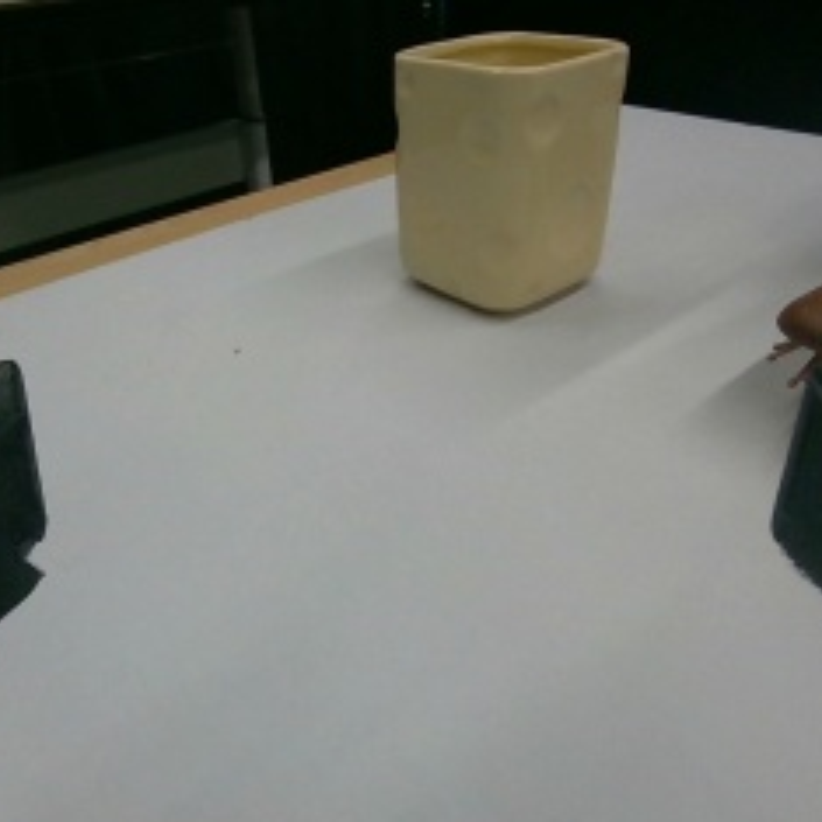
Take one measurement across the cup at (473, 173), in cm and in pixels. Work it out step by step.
Actual size ~ 9.9 cm
Edges: (397, 173), (613, 173)
Size in pixels = 613 - 397 = 216 px
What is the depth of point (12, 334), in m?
0.378
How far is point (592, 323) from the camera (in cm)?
35.5
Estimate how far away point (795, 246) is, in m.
0.413
